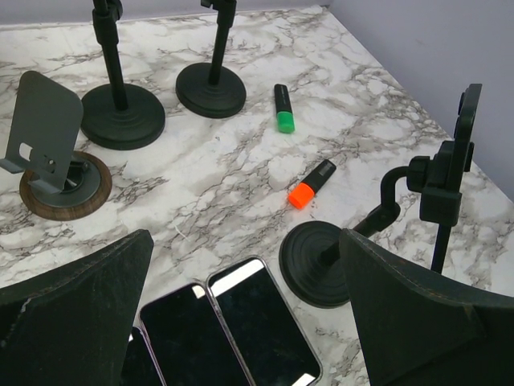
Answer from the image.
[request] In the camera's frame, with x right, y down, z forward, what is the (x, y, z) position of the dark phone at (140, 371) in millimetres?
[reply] (-110, 161, 287)
